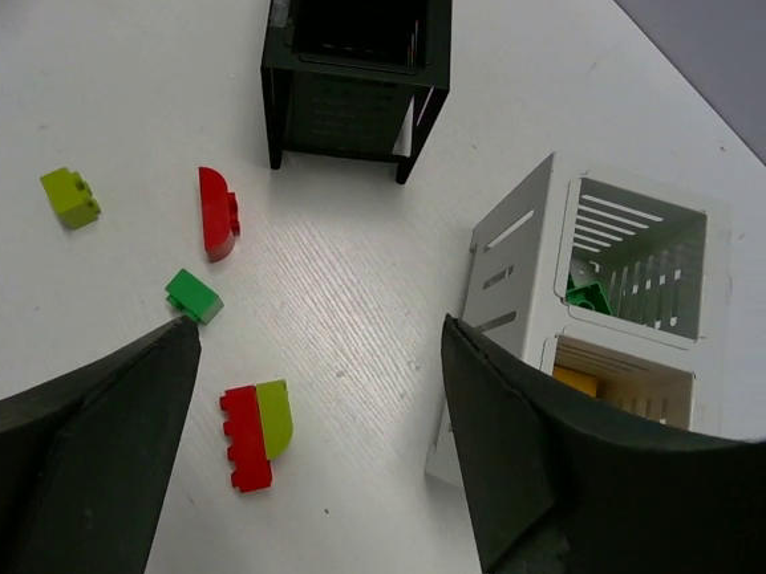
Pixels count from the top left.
**Question:** Reading the camera's view from left to right, is the gripper reached after the small green plastic brick @ (189,296)?
**Answer:** Yes

**Question:** From the wrist camera's view, which side of the small green plastic brick @ (189,296) faces away from the gripper: left or right?
**Answer:** Left

